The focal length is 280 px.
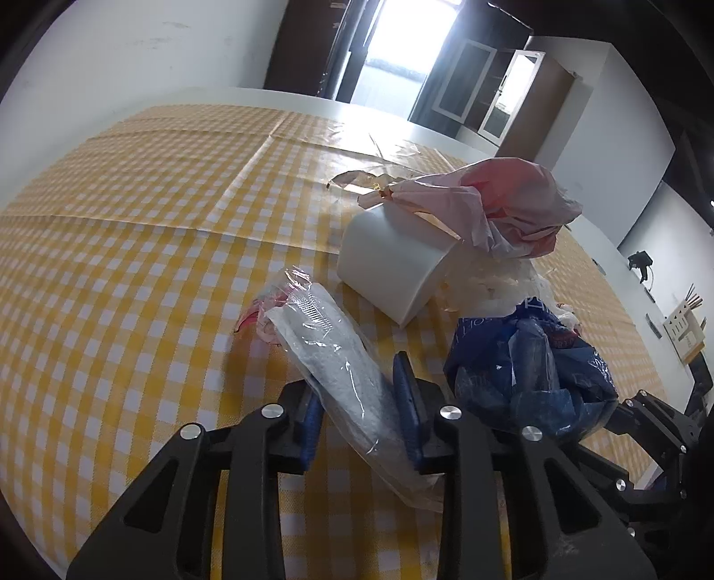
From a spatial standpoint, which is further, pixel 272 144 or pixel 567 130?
pixel 567 130

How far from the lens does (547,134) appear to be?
1.764m

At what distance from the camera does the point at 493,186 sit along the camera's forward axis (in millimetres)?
148

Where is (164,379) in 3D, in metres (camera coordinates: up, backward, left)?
(-0.044, -0.112, 0.103)

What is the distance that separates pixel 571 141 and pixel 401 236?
8.501ft

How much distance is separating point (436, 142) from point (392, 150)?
0.341 metres

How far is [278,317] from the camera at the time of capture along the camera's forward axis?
0.110m

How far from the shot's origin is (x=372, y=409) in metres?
0.096

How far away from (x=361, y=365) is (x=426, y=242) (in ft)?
0.273

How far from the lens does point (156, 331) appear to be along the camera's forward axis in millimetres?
127

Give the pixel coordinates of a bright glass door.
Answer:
(393, 48)

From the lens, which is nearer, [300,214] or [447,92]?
[300,214]

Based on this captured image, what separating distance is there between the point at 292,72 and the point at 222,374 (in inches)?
95.13

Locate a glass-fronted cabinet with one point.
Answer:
(491, 98)

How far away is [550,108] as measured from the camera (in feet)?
5.172

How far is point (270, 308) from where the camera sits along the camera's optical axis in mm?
113

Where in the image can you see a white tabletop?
[277, 96]

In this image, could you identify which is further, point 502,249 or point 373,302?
point 373,302

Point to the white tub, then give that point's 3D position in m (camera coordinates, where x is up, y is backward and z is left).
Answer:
(393, 263), at (0.018, -0.156, -0.019)

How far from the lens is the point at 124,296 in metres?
0.131

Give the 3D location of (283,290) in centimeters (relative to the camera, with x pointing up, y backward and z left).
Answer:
(0.2, -12.0, 3.5)

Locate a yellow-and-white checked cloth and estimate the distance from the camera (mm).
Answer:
(133, 249), 157 mm
